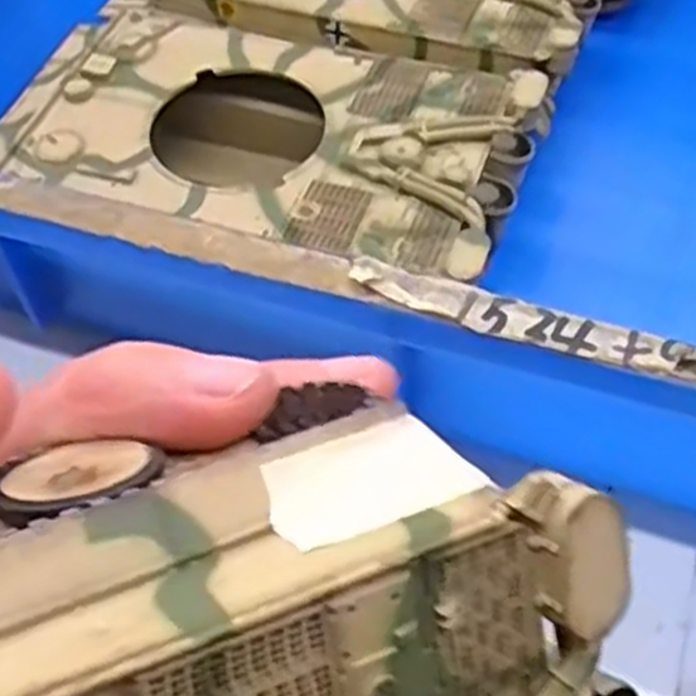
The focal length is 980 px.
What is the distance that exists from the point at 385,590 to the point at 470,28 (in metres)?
0.272

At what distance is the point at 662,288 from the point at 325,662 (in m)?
0.258

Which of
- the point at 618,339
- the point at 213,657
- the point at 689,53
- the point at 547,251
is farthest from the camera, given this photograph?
the point at 689,53

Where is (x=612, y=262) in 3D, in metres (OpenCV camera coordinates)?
(0.091, -0.029, 0.337)

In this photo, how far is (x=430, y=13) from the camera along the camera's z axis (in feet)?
1.136

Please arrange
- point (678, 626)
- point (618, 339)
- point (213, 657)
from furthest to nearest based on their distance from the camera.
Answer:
point (678, 626) > point (618, 339) > point (213, 657)

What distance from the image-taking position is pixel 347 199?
284mm

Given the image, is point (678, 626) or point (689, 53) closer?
point (678, 626)

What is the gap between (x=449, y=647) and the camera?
11.3 centimetres

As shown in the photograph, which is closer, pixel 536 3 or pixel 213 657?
pixel 213 657

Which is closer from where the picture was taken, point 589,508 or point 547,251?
point 589,508

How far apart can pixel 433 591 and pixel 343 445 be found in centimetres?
2.3

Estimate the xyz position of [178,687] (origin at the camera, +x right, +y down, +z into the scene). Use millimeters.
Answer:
(-17, 34, 98)

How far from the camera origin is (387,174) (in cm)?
28.7

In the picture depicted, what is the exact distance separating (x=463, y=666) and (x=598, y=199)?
10.53 inches

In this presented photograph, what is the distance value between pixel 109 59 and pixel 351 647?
0.267m

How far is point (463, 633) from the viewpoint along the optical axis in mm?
113

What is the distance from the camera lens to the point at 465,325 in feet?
0.758

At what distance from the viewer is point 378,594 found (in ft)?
0.350

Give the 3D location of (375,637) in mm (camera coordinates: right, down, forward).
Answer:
(3, 32, 108)

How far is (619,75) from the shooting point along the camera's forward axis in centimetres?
40.1

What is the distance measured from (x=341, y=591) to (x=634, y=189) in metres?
0.289

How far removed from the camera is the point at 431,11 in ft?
1.138
